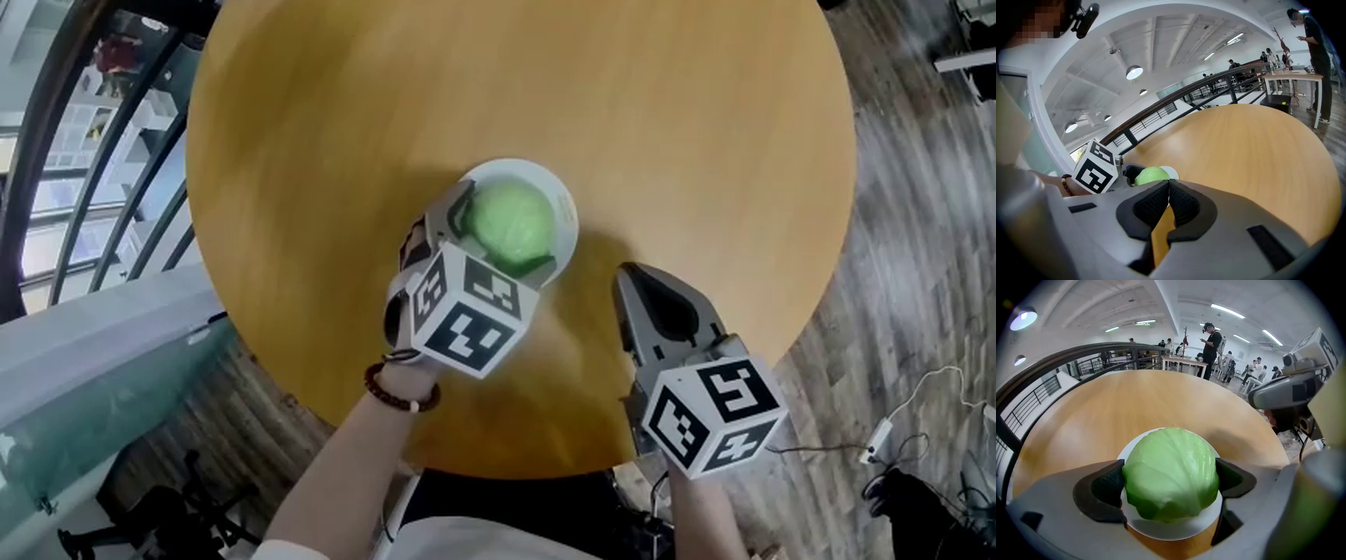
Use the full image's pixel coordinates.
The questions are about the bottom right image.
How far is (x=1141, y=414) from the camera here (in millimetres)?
177

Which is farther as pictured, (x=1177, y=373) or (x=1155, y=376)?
(x=1177, y=373)

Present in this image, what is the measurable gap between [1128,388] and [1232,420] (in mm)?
342

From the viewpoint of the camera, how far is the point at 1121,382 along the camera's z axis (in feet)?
1.022

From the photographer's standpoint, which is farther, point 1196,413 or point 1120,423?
point 1196,413

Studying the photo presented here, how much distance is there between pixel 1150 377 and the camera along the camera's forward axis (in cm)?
36.8

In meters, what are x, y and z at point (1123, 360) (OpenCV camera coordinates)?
(-2.648, -3.299, 3.605)

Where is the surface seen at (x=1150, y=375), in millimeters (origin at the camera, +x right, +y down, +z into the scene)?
(-113, -234, 392)

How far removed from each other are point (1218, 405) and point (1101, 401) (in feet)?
1.181

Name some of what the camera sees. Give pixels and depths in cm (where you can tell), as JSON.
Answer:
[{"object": "white dish", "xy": [1176, 530]}, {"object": "hall", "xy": [1212, 339]}, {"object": "cabbage", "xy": [1171, 471], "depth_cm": 5.6}]

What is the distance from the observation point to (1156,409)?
7.55 inches

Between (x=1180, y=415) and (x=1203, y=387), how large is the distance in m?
0.239

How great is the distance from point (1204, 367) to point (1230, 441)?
197.7cm

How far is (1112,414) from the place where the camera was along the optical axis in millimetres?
170

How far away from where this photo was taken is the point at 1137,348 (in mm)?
850

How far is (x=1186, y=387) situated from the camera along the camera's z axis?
312 millimetres

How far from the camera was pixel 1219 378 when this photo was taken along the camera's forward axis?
3.807 meters

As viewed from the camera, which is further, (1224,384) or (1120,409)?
(1224,384)
